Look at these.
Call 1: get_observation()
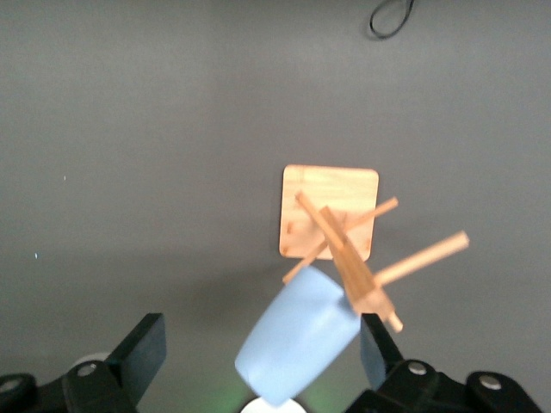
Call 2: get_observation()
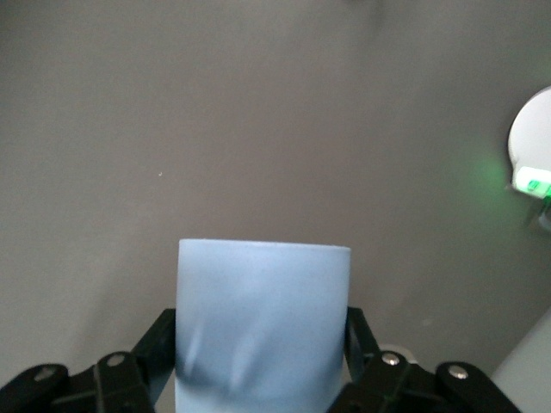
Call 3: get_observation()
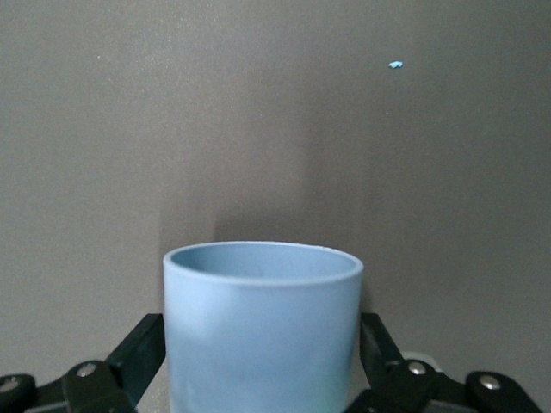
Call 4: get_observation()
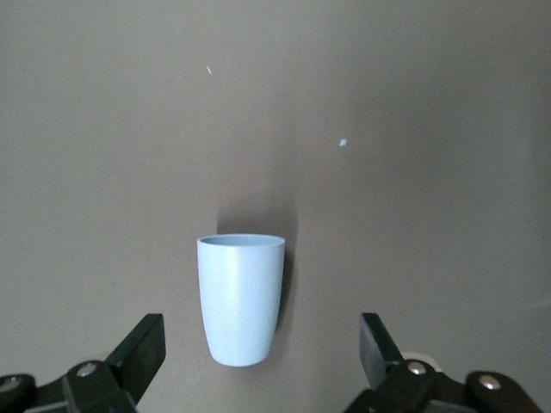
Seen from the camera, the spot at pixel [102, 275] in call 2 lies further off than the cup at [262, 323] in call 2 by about 458 millimeters.
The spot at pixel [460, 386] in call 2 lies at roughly 94 millimeters from the camera.
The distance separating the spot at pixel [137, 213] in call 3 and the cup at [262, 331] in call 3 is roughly 105 millimeters.
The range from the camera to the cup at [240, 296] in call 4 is 268 millimeters.
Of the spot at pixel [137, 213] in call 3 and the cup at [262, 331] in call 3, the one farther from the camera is the spot at pixel [137, 213] in call 3.
